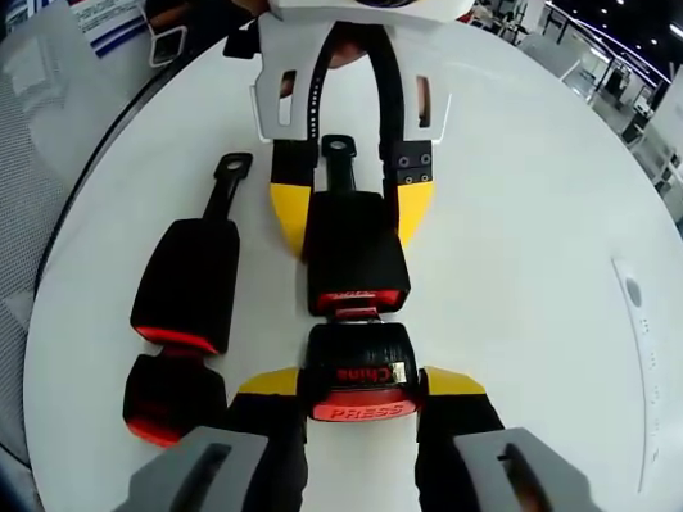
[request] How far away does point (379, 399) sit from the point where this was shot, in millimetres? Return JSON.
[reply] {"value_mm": 99}
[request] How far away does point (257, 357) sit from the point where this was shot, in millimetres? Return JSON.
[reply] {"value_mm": 131}
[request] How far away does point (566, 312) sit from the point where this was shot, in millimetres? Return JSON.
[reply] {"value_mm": 158}
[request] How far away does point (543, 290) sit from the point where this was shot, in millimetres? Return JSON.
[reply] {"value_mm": 167}
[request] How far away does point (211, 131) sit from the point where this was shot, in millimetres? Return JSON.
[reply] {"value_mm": 229}
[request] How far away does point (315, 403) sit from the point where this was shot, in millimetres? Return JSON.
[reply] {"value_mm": 99}
